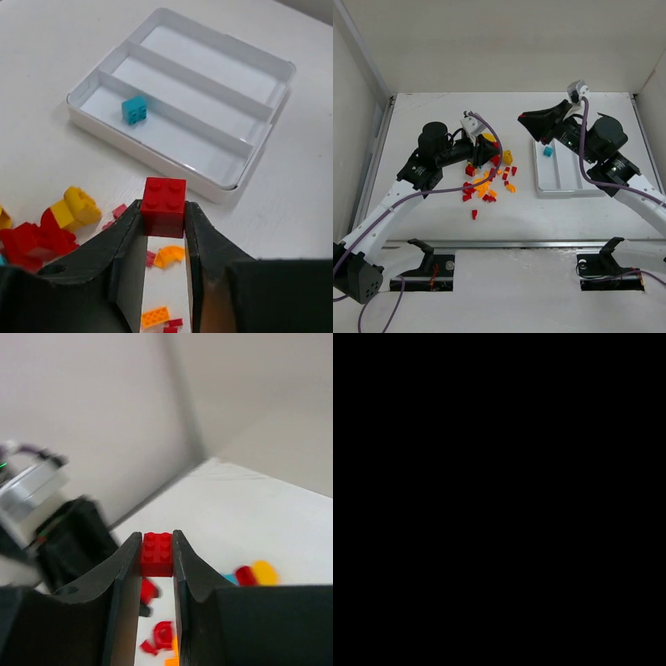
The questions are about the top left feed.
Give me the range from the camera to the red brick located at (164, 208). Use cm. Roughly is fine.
12 centimeters
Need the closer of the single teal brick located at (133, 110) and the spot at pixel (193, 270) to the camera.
the spot at pixel (193, 270)
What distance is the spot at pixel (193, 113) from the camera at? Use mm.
504 millimeters
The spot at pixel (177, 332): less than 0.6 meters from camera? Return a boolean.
true
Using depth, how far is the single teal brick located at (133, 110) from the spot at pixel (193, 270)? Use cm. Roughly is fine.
41 centimeters
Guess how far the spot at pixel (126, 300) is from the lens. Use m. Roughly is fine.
0.09 meters
